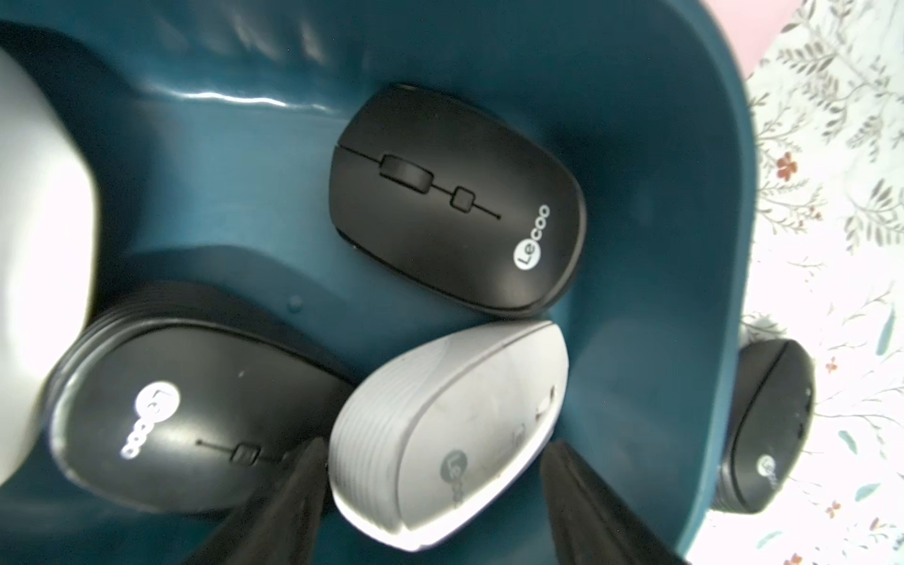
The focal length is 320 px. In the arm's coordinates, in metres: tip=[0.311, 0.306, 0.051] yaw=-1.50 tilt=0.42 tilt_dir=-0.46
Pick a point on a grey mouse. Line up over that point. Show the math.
Grey mouse: at (450, 440)
Where the gripper would land: (440, 457)
Error right in the picture ≈ 0.002 m
Error up in the picture ≈ 0.010 m
Picture right, in the arm's axes = (cos(yaw), sin(yaw)) = (cos(-1.50), sin(-1.50)) = (0.071, -0.997)
Picture up, in the arm's axes = (-sin(yaw), cos(yaw)) = (0.997, 0.071)
Move = error right × picture right + error up × picture up = 0.002 × (0.071, -0.997) + 0.010 × (0.997, 0.071) = (0.010, -0.001) m
Goal = tip + move = (0.311, 0.306) + (0.010, -0.001) = (0.321, 0.305) m
Distance to move = √(0.010² + (-0.001)²) = 0.010 m
Lined up to begin with (within 0.02 m)? 0.010 < 0.02, so yes
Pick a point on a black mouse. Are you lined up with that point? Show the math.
Black mouse: at (195, 416)
Where the gripper would land: (440, 457)
Error right in the picture ≈ -0.066 m
Error up in the picture ≈ 0.016 m
Picture right, in the arm's axes = (cos(yaw), sin(yaw)) = (cos(-1.50), sin(-1.50)) = (0.071, -0.997)
Picture up, in the arm's axes = (-sin(yaw), cos(yaw)) = (0.997, 0.071)
Move = error right × picture right + error up × picture up = -0.066 × (0.071, -0.997) + 0.016 × (0.997, 0.071) = (0.011, 0.067) m
Goal = tip + move = (0.311, 0.306) + (0.011, 0.067) = (0.322, 0.373) m
Distance to move = √(0.011² + 0.067²) = 0.068 m
Lined up (within 0.02 m)? 0.068 ≥ 0.02, so no
